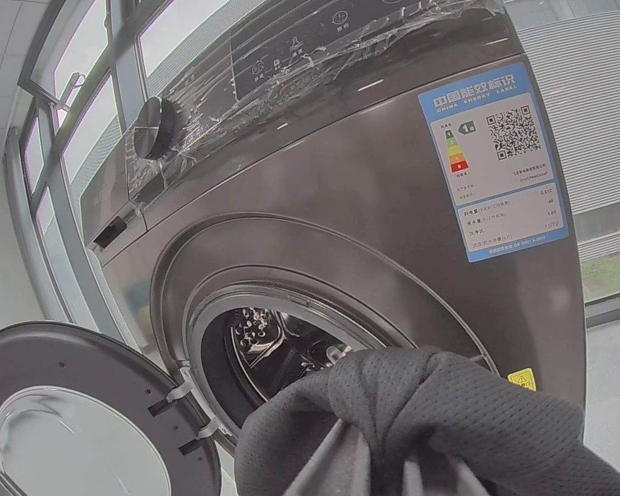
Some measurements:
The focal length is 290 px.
Input: Let me know the depth of point [389, 256]. (in mm) Leave out the unit.
Output: 188
Input: Let me know the depth of point [445, 150]. (in mm) Leave out the unit.
Output: 147
Input: Let me know the depth of point [411, 213]. (in mm) Leave out the unit.
Output: 170
Input: Let me know the depth of point [556, 213]. (in mm) Leave out the unit.
Output: 125
